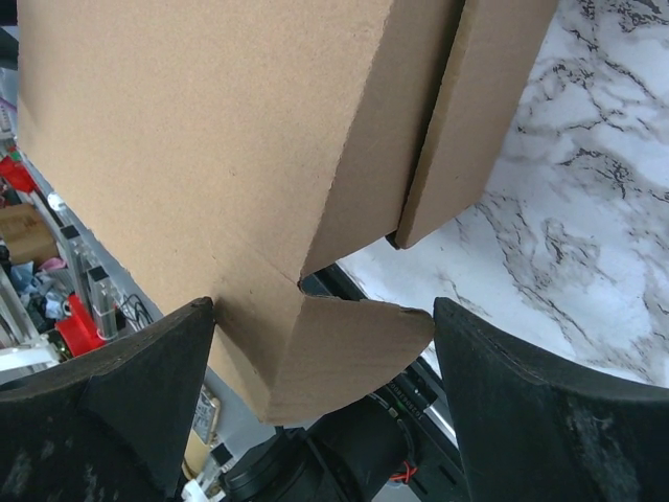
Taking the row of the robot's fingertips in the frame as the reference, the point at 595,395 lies below it.
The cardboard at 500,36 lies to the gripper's right.
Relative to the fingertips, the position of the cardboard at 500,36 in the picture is higher.
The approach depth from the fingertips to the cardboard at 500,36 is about 4.3 cm.
